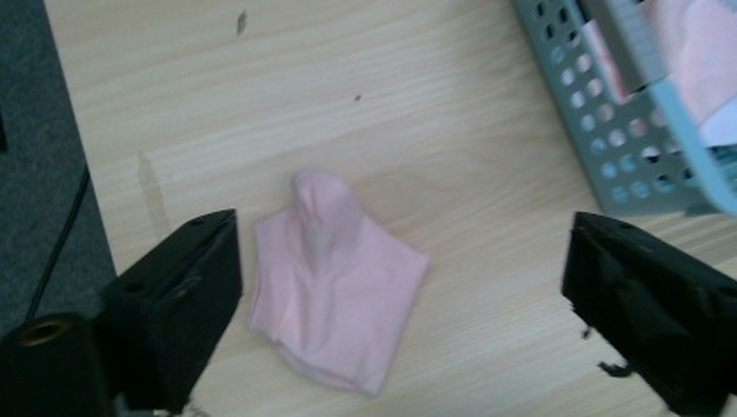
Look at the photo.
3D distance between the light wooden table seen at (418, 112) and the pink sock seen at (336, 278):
11.5cm
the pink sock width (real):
9.5cm
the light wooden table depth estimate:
23.8cm
